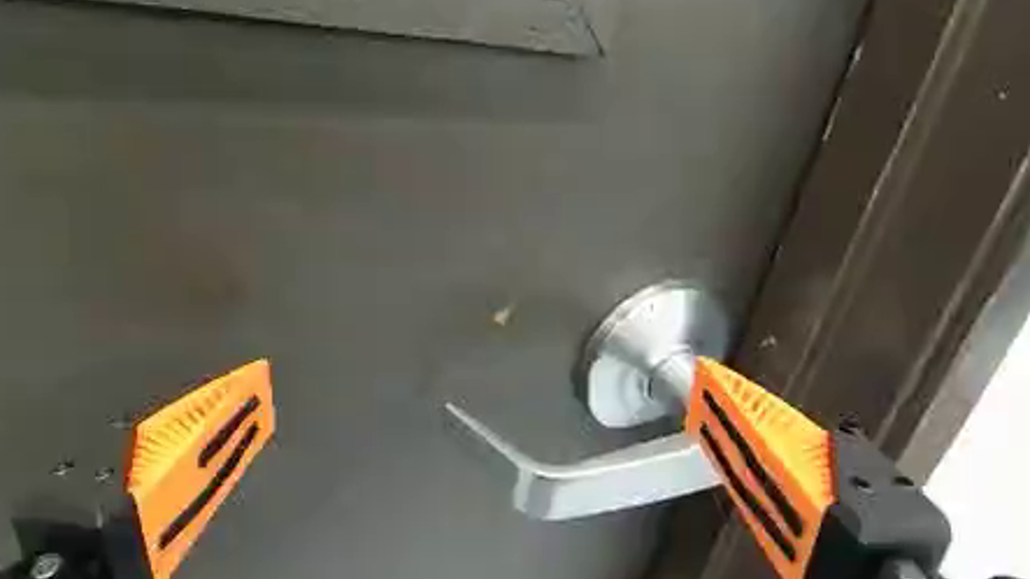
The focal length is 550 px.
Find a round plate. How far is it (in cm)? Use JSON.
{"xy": [673, 317], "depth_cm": 26.9}
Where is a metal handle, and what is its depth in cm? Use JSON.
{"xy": [638, 366], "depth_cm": 27.2}
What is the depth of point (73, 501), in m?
0.113
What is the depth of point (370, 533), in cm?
26.2
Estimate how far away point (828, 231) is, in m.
0.268
